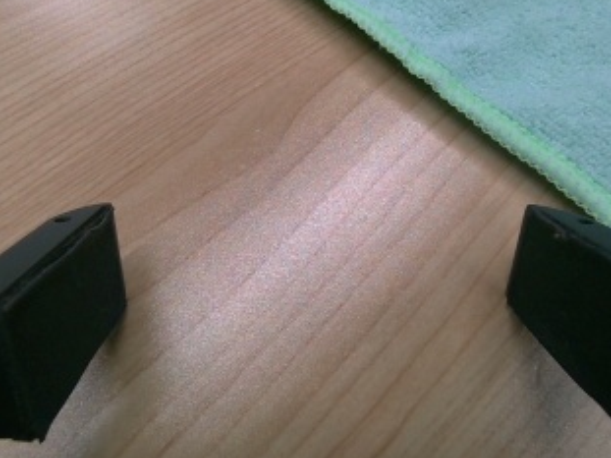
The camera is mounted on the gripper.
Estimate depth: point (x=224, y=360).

It's roughly 0.092 metres from the lens.

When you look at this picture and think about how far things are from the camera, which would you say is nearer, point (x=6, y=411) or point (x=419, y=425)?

Point (x=6, y=411) is nearer.

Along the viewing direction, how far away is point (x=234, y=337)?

Point (x=234, y=337) sits about 0.095 metres away.

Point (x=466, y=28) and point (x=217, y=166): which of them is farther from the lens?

I think point (x=466, y=28).

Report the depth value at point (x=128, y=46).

It's about 0.127 metres away.

